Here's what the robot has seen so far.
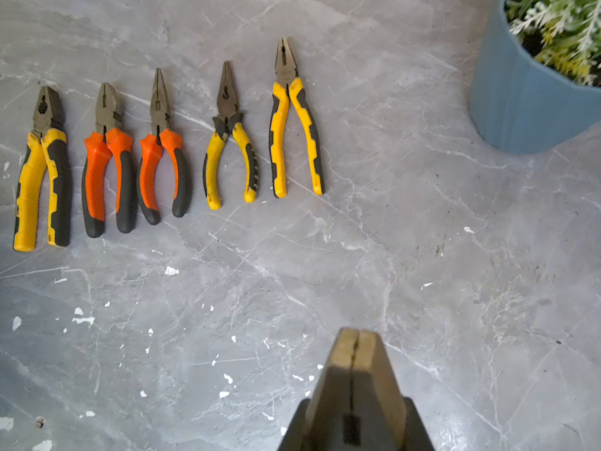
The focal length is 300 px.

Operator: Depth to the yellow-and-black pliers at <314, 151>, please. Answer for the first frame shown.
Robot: Estimated at 322 mm.
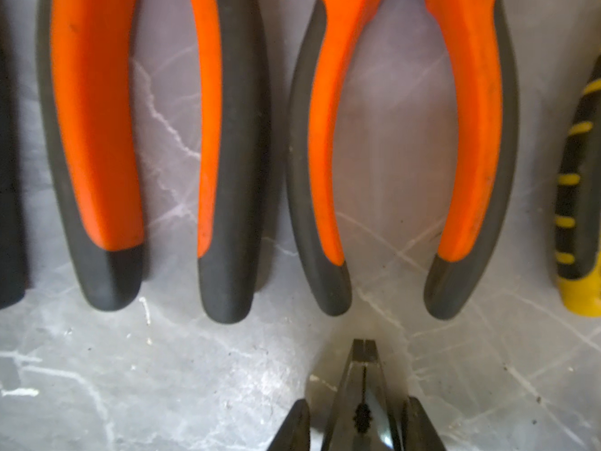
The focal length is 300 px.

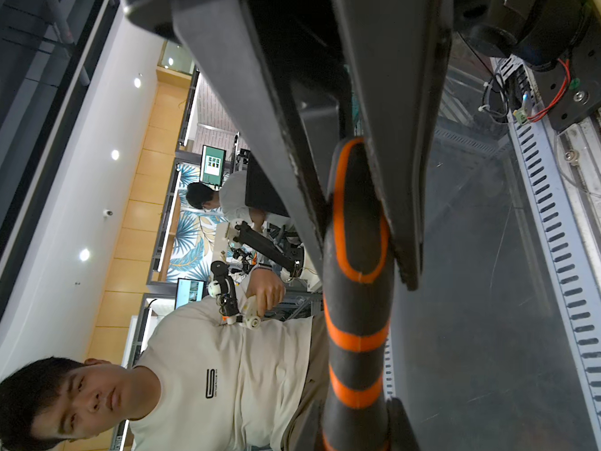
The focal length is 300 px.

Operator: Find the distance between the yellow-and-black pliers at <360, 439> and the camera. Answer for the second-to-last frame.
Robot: It's about 74 mm away.
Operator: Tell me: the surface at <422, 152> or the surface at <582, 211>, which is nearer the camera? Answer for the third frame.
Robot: Going with the surface at <422, 152>.
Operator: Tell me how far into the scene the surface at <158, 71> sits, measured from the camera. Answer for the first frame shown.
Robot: It's 387 mm away.
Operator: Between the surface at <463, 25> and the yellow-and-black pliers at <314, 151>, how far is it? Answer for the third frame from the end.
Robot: About 232 mm.
